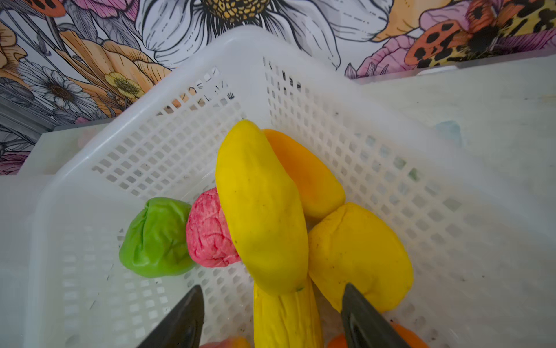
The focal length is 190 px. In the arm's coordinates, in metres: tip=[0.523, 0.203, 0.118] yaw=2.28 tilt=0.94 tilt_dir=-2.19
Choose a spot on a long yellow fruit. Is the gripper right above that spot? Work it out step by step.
Long yellow fruit: pixel (282, 319)
Where the gripper would land: (283, 293)
Gap right in the image ≈ -0.009 m
Gap up in the image ≈ -0.016 m
Image right, in the arm's axes = (cos(yaw), sin(yaw)) = (cos(2.28), sin(2.28)) = (-0.651, 0.759)
Image up, in the arm's axes = (-sin(yaw), cos(yaw)) = (-0.759, -0.651)
Move = gap right · image right + gap up · image up = -0.009 · (-0.651, 0.759) + (-0.016) · (-0.759, -0.651) = (0.018, 0.004) m
Target = tip + move = (0.523, 0.203) + (0.018, 0.004) = (0.541, 0.207) m
Distance to move = √(0.018² + 0.004²) = 0.018 m
Lined up (within 0.02 m)? 0.018 < 0.02, so yes
